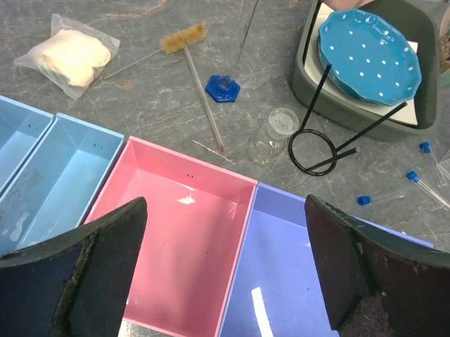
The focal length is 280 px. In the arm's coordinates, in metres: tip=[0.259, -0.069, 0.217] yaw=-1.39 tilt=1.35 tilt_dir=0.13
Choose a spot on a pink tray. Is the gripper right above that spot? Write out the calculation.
Pink tray: at (199, 201)
Spot straight below the gripper: (193, 260)
Offset right in the picture ≈ 0.003 m
Offset up in the picture ≈ 0.074 m
Picture right, in the arm's axes = (cos(yaw), sin(yaw)) = (cos(-1.39), sin(-1.39)) = (0.180, -0.984)
Picture up, in the arm's axes = (-sin(yaw), cos(yaw)) = (0.984, 0.180)
Move = offset right · picture right + offset up · picture up = 0.003 · (0.180, -0.984) + 0.074 · (0.984, 0.180) = (0.073, 0.010) m
New position = tip + move = (0.259, -0.069) + (0.073, 0.010) = (0.332, -0.059) m
Distance to move = √(0.073² + 0.010²) = 0.074 m
Lined up (within 0.02 m)? 0.074 ≥ 0.02, so no
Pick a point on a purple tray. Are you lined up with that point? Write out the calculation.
Purple tray: at (275, 300)
Spot straight below the gripper: (193, 260)
Offset right in the picture ≈ 0.102 m
Offset up in the picture ≈ -0.044 m
Picture right, in the arm's axes = (cos(yaw), sin(yaw)) = (cos(-1.39), sin(-1.39)) = (0.180, -0.984)
Picture up, in the arm's axes = (-sin(yaw), cos(yaw)) = (0.984, 0.180)
Move = offset right · picture right + offset up · picture up = 0.102 · (0.180, -0.984) + (-0.044) · (0.984, 0.180) = (-0.025, -0.108) m
New position = tip + move = (0.259, -0.069) + (-0.025, -0.108) = (0.234, -0.177) m
Distance to move = √((-0.025)² + (-0.108)²) = 0.111 m
Lined up (within 0.02 m)? 0.111 ≥ 0.02, so no
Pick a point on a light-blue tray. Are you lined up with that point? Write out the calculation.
Light-blue tray: at (49, 198)
Spot straight below the gripper: (193, 260)
Offset right in the picture ≈ -0.173 m
Offset up in the picture ≈ 0.064 m
Picture right, in the arm's axes = (cos(yaw), sin(yaw)) = (cos(-1.39), sin(-1.39)) = (0.180, -0.984)
Picture up, in the arm's axes = (-sin(yaw), cos(yaw)) = (0.984, 0.180)
Move = offset right · picture right + offset up · picture up = -0.173 · (0.180, -0.984) + 0.064 · (0.984, 0.180) = (0.032, 0.182) m
New position = tip + move = (0.259, -0.069) + (0.032, 0.182) = (0.291, 0.113) m
Distance to move = √(0.032² + 0.182²) = 0.185 m
Lined up (within 0.02 m)? 0.185 ≥ 0.02, so no
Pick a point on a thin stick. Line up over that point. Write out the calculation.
Thin stick: at (403, 104)
Spot straight below the gripper: (193, 260)
Offset right in the picture ≈ 0.242 m
Offset up in the picture ≈ 0.173 m
Picture right, in the arm's axes = (cos(yaw), sin(yaw)) = (cos(-1.39), sin(-1.39)) = (0.180, -0.984)
Picture up, in the arm's axes = (-sin(yaw), cos(yaw)) = (0.984, 0.180)
Move = offset right · picture right + offset up · picture up = 0.242 · (0.180, -0.984) + 0.173 · (0.984, 0.180) = (0.214, -0.207) m
New position = tip + move = (0.259, -0.069) + (0.214, -0.207) = (0.473, -0.276) m
Distance to move = √(0.214² + (-0.207)²) = 0.298 m
Lined up before moving (within 0.02 m)? 0.298 ≥ 0.02, so no
